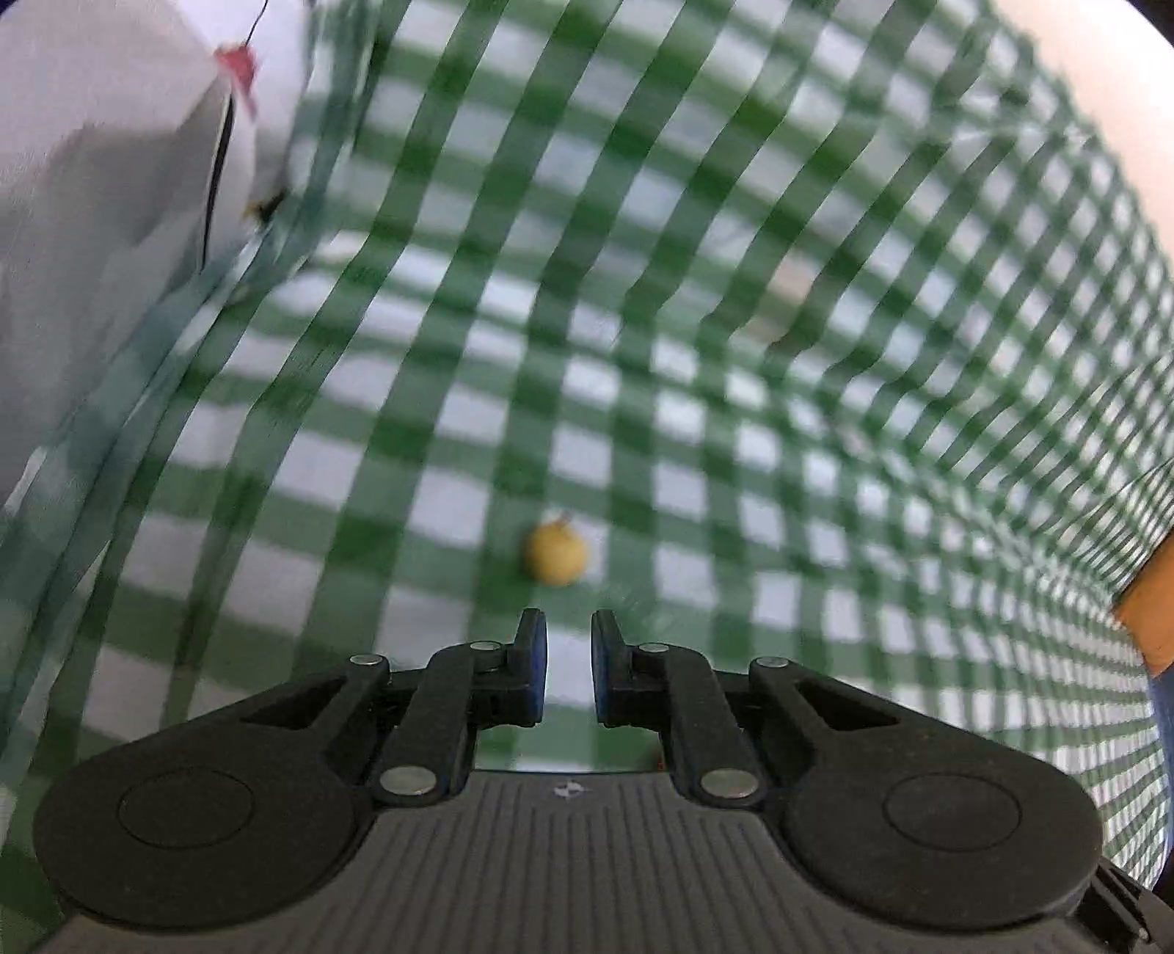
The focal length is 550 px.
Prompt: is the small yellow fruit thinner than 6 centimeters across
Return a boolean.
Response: True

